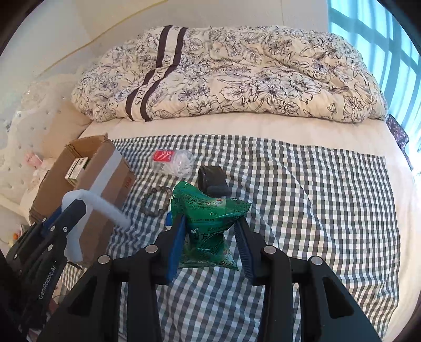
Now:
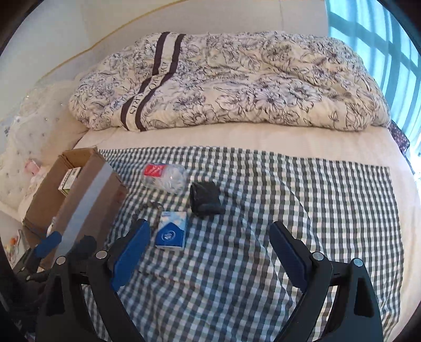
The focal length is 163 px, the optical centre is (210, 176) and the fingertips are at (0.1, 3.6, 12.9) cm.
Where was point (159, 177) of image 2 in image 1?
[168, 163]
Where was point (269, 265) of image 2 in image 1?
[273, 242]
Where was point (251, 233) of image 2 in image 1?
[256, 212]
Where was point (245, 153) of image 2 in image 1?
[248, 140]
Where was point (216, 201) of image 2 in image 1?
[223, 183]
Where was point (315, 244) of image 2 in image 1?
[316, 224]
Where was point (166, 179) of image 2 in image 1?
[175, 164]
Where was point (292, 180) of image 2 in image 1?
[293, 165]
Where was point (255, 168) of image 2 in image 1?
[259, 154]
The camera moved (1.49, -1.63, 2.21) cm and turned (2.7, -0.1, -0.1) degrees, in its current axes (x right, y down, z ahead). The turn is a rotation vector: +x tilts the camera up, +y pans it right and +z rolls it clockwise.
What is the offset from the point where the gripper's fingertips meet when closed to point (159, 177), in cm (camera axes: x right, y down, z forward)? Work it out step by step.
Match in image 1: (168, 163)
Lens distortion: small
With the camera's turn undone = (168, 163) rotated by (-2.7, 0.1, 0.1) degrees = (168, 171)
Disparity in x = 168 - 159 = 9 px, too small to triangulate
Depth ~ 32.0 cm
Right of the camera ~ -10.4 cm
Down from the camera ~ 0.3 cm
Offset = (right, down, depth) - fingertips = (-10.4, 0.3, 32.0) - (0.1, 3.6, 12.9) = (-10.5, -3.3, 19.1) cm
Between the fingers? no
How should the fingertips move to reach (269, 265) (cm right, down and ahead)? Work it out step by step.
Match in image 1: (273, 242)
Lens distortion: too large to triangulate
Depth ~ 21.0 cm
Right of the camera ~ 9.0 cm
Down from the camera ~ 13.6 cm
Offset = (right, down, depth) - fingertips = (9.0, 13.6, 21.0) - (0.1, 3.6, 12.9) = (8.9, 10.0, 8.1) cm
Between the fingers? no
